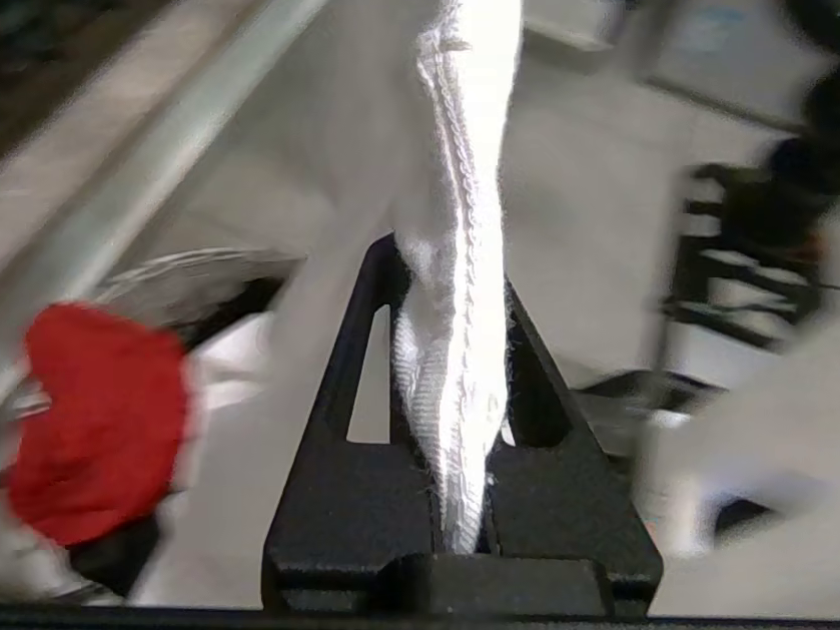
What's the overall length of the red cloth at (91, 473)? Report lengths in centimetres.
19.4 centimetres.
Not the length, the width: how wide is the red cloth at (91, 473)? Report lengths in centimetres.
13.4 centimetres.
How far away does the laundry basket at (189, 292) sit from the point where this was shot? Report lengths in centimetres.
69.2 centimetres.
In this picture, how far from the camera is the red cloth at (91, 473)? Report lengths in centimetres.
55.1 centimetres.
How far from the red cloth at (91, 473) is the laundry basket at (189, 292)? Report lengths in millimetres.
211 millimetres.
